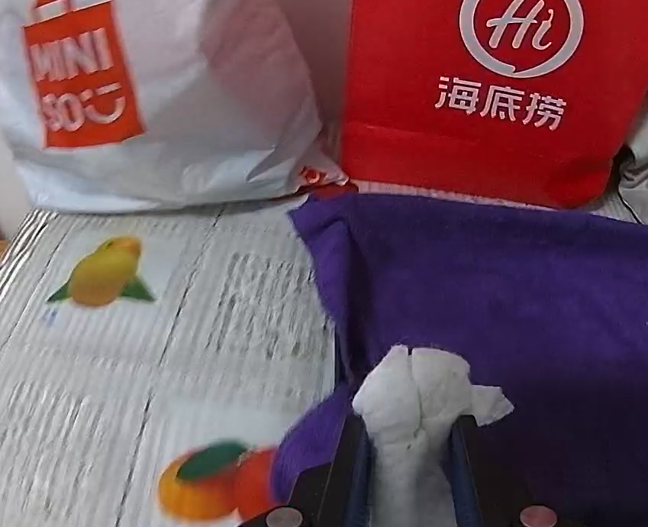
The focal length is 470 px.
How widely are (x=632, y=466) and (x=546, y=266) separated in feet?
0.515

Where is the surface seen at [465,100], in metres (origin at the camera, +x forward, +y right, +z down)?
(0.315, 0.098, -0.120)

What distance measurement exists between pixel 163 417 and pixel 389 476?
0.166 meters

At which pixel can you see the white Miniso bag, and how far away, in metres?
[141,25], 0.215 metres

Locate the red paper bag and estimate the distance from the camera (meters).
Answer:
[515,33], 0.270 meters

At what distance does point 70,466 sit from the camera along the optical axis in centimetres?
21.2

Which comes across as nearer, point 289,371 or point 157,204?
point 289,371

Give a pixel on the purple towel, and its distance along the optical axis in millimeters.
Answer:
(569,361), 258 millimeters

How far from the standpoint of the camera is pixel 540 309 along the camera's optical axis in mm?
286

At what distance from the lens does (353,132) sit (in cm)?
35.6

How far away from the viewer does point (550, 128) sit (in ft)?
1.034

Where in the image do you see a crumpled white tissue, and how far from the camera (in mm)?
[423, 407], 119 mm

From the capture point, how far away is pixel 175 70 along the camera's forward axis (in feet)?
0.776

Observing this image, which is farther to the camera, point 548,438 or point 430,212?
point 430,212

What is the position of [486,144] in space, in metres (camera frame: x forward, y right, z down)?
(0.338, 0.121, -0.094)

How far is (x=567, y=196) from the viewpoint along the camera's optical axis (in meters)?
0.357

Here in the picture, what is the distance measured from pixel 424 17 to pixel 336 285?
0.610 feet

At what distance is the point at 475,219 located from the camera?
0.308 meters

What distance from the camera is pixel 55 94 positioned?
24.9 centimetres

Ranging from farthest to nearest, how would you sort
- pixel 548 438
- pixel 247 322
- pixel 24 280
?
pixel 24 280, pixel 247 322, pixel 548 438

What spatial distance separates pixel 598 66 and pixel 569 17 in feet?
0.146
